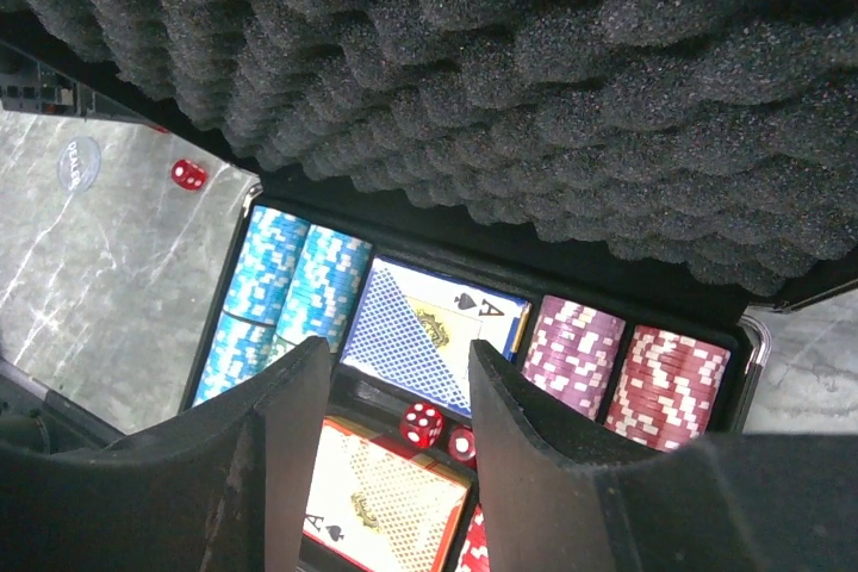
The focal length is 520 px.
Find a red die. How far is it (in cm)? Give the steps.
Location: (422, 423)
Edge pixels: (411, 441), (432, 406)
Span in the image = √((432 - 411)² + (441 - 406)²) = 41 px
Real span ≈ 2.2 cm
Depth = focal length · real span / span in the image = 520 · 2.2 / 41 = 27.9 cm
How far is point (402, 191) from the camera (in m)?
0.279
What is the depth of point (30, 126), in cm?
49.3
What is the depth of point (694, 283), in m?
0.222
